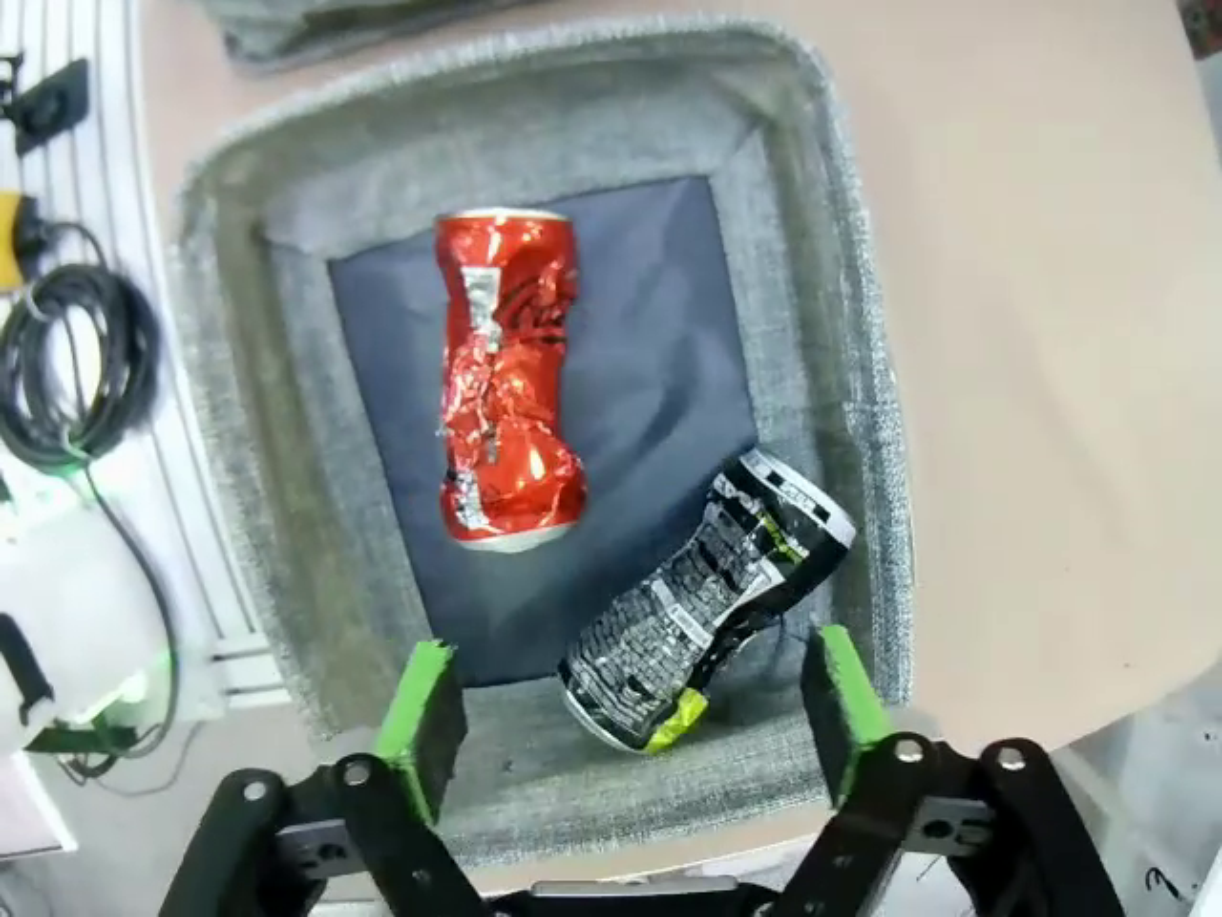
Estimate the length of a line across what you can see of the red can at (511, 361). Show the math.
True span ≈ 11.7 cm
Opposite edges: (509, 214), (514, 549)
Span in the image = √((514 - 509)² + (549 - 214)²) = 335 px
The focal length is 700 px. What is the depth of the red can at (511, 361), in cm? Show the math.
Distance from the camera = focal length × true span / span in the image = 700 × 11.7 / 335 = 24.4 cm
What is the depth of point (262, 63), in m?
0.247
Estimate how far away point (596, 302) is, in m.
0.275
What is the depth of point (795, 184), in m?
0.239
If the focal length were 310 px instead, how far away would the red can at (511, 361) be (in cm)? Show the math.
Distance from the camera = focal length × true span / span in the image = 310 × 11.7 / 335 = 10.8 cm
